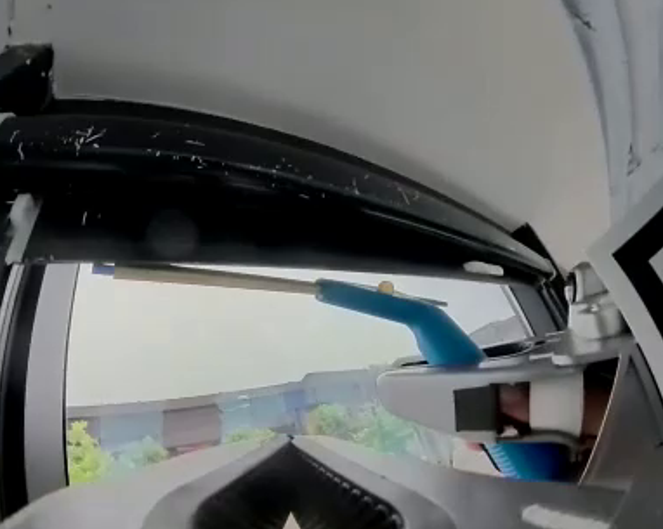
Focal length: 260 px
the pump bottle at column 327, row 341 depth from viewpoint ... not in frame
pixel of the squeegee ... column 420, row 321
